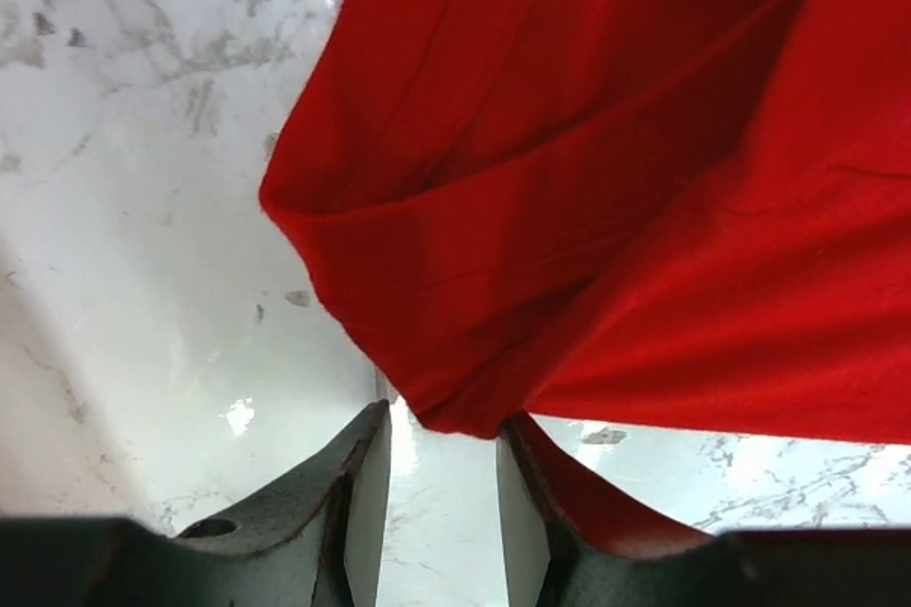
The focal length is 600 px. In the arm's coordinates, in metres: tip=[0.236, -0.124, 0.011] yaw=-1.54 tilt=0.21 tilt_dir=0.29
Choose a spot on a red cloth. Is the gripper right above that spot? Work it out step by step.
Red cloth: pixel (625, 198)
Spot straight below the gripper: (440, 416)
Error right in the image ≈ 0.034 m
Error up in the image ≈ 0.061 m
Image right, in the arm's axes = (cos(yaw), sin(yaw)) = (cos(-1.54), sin(-1.54)) = (0.031, -1.000)
Image up, in the arm's axes = (-sin(yaw), cos(yaw)) = (1.000, 0.031)
Move = error right × image right + error up × image up = 0.034 × (0.031, -1.000) + 0.061 × (1.000, 0.031) = (0.062, -0.032) m
Target = tip + move = (0.236, -0.124) + (0.062, -0.032) = (0.298, -0.156) m
Length of the move = √(0.062² + (-0.032)²) = 0.070 m
Lined up (within 0.02 m)? 0.070 ≥ 0.02, so no
